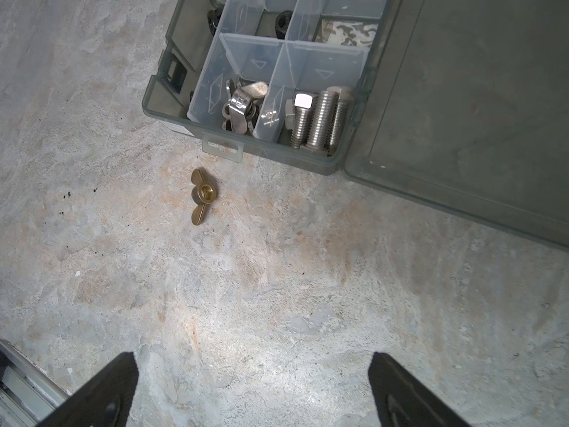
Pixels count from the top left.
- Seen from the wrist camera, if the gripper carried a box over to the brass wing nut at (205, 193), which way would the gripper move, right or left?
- Left.
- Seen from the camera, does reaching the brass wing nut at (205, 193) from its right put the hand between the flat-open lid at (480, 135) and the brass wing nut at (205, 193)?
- Yes.
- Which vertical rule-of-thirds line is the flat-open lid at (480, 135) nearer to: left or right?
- Right.
